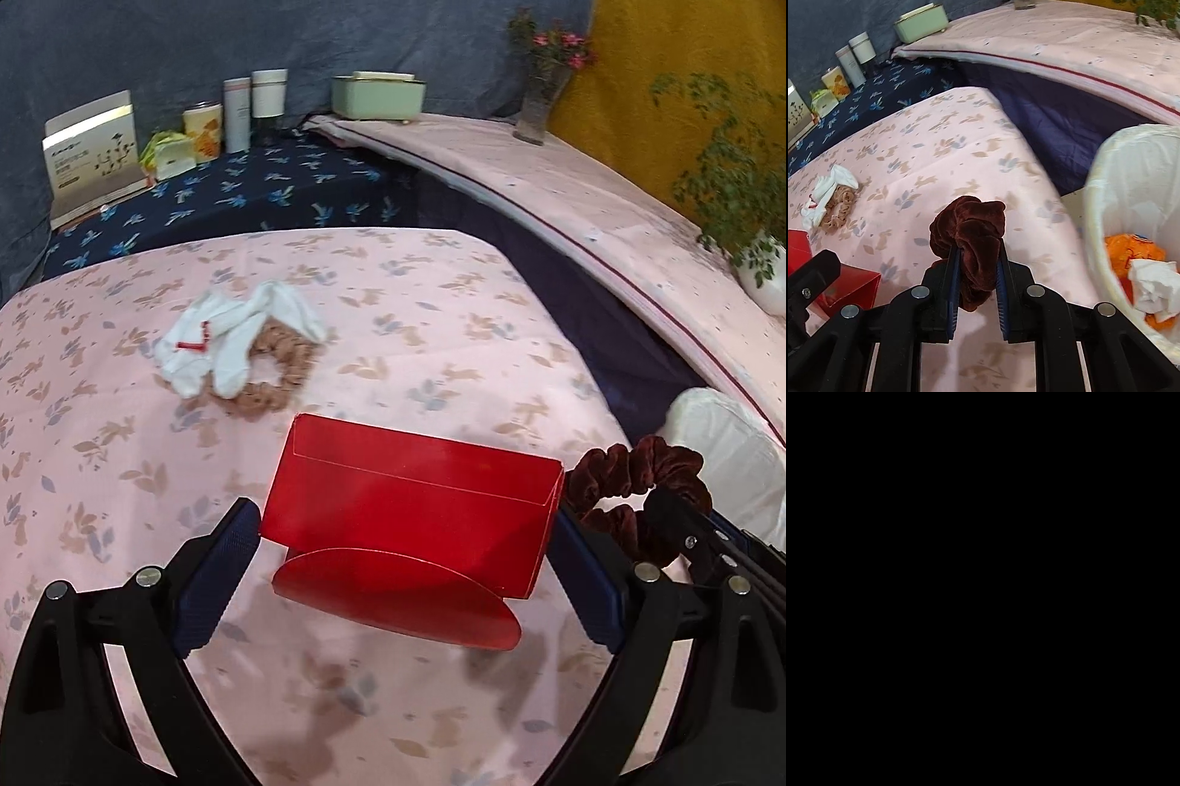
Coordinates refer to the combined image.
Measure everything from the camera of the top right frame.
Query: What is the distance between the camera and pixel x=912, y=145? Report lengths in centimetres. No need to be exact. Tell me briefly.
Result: About 32 cm.
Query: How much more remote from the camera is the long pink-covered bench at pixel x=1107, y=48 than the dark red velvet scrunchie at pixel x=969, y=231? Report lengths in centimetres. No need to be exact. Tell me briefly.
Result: I'd say 21 cm.
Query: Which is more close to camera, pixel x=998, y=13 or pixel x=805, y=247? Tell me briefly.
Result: Pixel x=805, y=247 is closer.
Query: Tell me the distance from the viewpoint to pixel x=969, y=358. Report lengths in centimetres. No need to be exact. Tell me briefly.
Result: Depth: 14 cm.
